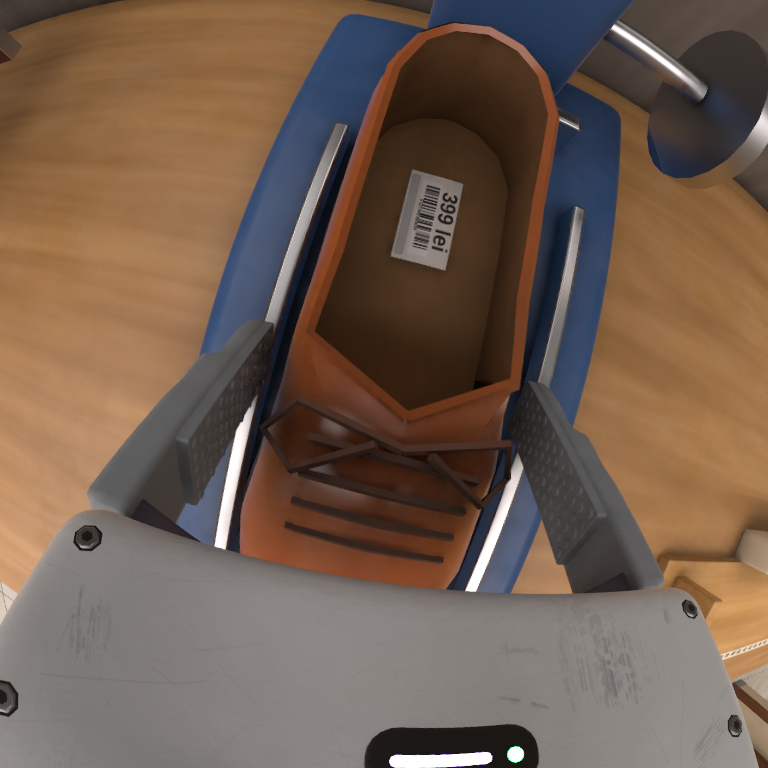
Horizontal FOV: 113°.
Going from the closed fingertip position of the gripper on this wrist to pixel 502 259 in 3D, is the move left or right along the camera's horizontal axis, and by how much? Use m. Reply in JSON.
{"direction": "right", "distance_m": 0.041}

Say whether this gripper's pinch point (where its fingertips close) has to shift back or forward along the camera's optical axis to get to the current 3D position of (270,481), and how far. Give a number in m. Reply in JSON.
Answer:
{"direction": "back", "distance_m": 0.036}

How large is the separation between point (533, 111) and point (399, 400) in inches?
4.86

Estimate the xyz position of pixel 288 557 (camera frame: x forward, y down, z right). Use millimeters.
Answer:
(115, 56, -31)

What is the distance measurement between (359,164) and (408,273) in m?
0.059

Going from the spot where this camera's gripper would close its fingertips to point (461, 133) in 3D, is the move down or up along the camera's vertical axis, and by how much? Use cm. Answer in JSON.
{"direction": "up", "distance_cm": 10.7}

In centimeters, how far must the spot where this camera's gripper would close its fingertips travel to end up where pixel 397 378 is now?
1.2

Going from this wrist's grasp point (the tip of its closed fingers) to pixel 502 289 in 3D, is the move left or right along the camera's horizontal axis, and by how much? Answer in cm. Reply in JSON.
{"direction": "right", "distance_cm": 3.8}

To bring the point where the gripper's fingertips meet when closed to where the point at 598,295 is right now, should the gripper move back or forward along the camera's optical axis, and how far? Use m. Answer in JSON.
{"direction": "forward", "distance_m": 0.038}

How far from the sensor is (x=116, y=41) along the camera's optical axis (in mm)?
201

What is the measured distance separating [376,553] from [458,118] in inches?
6.76

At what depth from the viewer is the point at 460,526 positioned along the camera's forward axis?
11.0 cm

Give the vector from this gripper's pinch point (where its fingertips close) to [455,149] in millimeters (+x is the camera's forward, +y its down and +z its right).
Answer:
(-1, -98, 25)

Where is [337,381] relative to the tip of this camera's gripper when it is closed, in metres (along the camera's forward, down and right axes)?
(-0.052, 0.003, -0.017)

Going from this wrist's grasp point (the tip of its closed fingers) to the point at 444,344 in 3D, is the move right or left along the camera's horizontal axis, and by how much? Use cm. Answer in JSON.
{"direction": "right", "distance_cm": 1.9}

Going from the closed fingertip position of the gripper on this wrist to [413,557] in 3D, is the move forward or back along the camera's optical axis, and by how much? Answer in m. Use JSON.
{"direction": "back", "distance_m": 0.037}

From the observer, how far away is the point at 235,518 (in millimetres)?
166

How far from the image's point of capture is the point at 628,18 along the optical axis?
0.156 meters

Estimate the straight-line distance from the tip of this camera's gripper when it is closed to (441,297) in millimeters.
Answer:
36

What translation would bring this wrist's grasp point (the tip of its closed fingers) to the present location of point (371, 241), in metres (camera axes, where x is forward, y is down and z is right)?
(0.000, -0.053, -0.011)
